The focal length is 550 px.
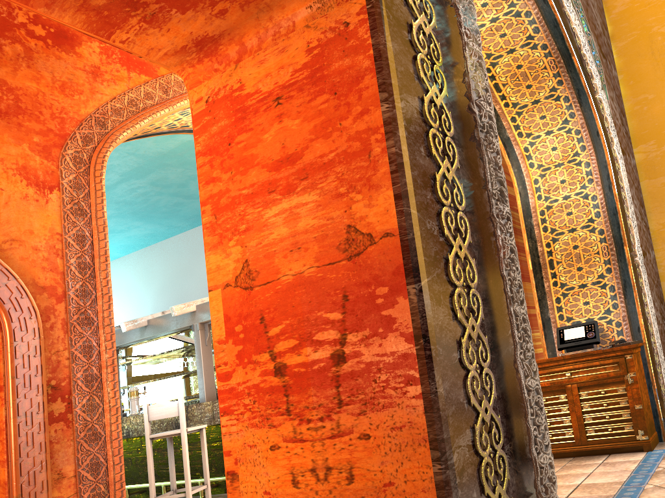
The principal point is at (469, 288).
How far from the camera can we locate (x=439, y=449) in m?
1.94

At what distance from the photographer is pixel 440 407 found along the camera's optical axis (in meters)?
1.97

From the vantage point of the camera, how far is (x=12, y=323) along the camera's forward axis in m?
3.59

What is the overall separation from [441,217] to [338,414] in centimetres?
87

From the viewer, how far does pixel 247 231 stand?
2421 millimetres

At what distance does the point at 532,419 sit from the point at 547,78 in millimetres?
4363

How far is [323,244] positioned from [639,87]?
7.09 m

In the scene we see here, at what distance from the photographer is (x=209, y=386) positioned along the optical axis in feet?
25.1

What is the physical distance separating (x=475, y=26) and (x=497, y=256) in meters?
1.16

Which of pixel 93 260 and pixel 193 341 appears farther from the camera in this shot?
pixel 193 341

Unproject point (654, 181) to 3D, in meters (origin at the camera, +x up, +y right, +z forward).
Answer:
(1.52, 2.66, 7.85)

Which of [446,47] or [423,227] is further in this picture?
[446,47]

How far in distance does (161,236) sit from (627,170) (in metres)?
8.38

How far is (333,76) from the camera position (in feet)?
7.34

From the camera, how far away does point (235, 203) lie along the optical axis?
2.46m

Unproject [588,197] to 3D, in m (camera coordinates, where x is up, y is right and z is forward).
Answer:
(1.02, 1.35, 6.18)

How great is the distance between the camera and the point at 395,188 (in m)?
2.07

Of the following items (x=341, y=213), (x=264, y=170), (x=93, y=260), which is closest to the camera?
(x=341, y=213)

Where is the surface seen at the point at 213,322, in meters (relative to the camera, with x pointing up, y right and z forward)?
(-0.15, -1.14, 2.50)

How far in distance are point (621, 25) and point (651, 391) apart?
18.1 ft

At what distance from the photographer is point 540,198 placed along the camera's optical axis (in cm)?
644

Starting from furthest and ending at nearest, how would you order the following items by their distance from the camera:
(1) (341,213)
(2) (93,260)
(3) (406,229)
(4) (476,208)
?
(2) (93,260)
(4) (476,208)
(1) (341,213)
(3) (406,229)
